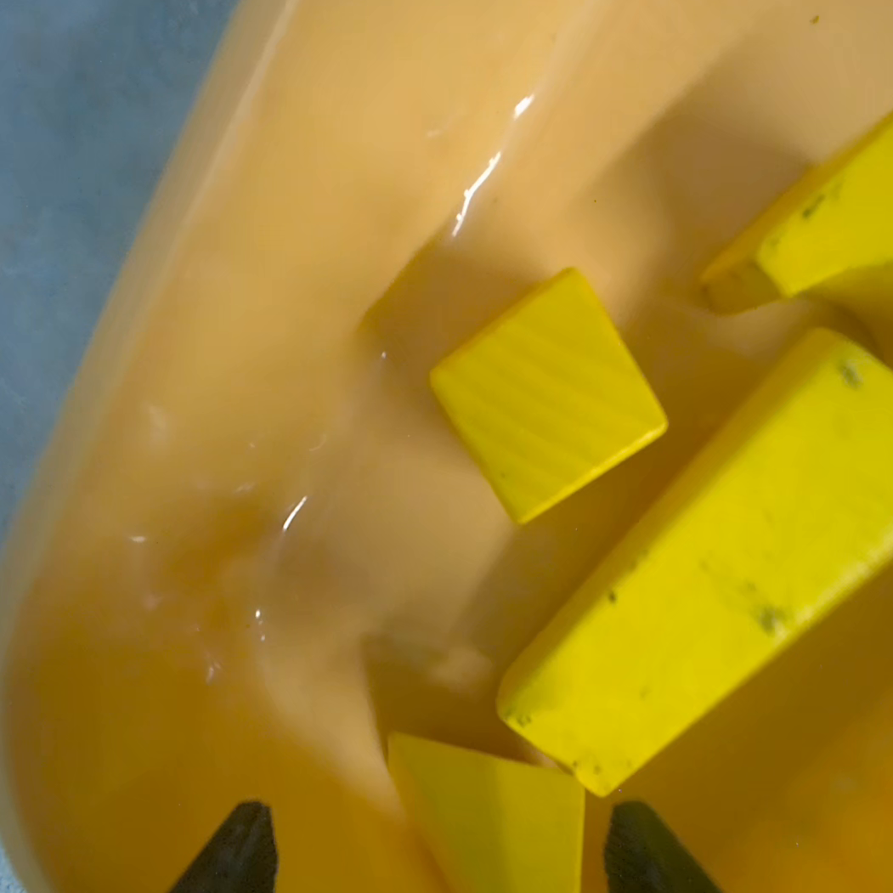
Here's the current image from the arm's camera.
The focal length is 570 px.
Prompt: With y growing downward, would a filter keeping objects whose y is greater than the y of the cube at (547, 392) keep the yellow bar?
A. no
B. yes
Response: B.

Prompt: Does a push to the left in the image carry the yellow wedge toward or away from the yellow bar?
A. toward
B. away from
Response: B.

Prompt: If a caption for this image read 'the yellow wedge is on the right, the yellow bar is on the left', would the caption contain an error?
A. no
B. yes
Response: B.

